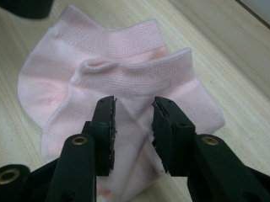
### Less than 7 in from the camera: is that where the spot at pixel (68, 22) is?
yes

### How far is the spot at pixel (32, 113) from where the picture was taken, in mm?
116 mm

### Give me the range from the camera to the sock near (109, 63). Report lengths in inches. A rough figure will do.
4 in

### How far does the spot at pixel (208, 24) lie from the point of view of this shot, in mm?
143 mm

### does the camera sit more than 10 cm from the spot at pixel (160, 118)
no

